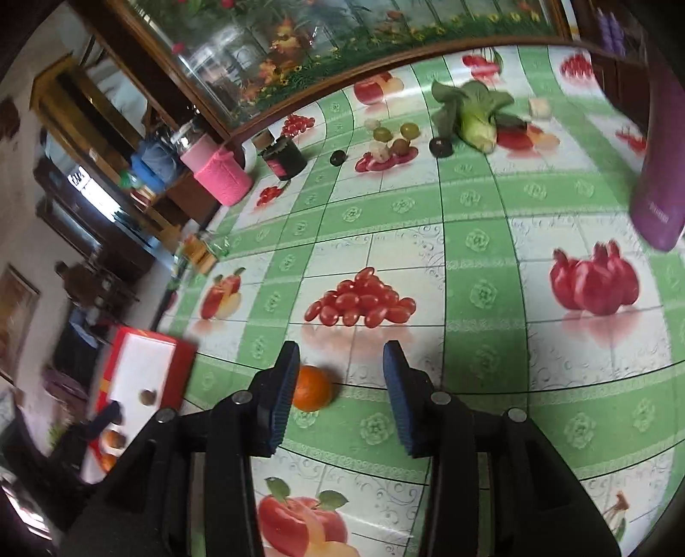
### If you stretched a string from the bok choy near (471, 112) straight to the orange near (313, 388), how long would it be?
31.5 centimeters.

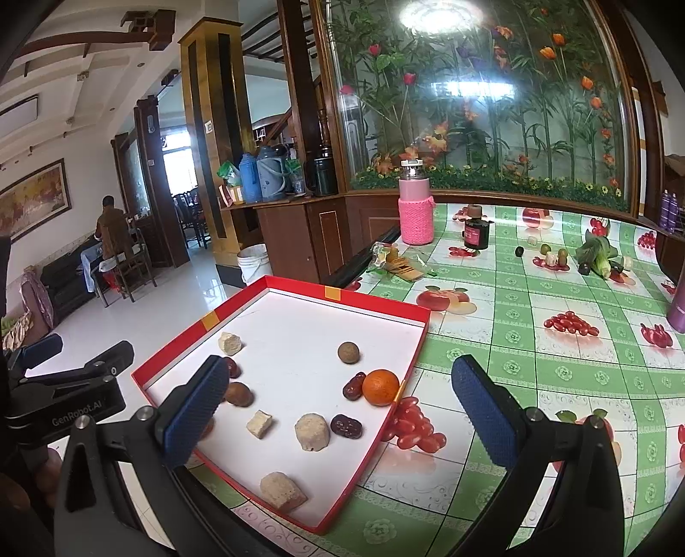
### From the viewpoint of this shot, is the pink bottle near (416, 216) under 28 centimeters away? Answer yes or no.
No.

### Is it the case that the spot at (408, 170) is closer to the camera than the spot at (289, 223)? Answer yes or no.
Yes.

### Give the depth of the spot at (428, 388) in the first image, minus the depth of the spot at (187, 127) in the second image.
-167.1 centimeters.

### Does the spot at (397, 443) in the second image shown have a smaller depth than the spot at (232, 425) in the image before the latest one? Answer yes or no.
No.

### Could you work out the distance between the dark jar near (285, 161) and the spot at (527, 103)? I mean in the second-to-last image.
39.9 centimeters.

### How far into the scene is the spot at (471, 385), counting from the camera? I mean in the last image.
8.4 centimeters.

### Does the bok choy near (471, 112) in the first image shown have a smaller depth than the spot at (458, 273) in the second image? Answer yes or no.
Yes.

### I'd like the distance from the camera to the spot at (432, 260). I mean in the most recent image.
48.7 centimeters.

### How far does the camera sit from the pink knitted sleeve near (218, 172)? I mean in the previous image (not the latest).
40.8 centimeters.

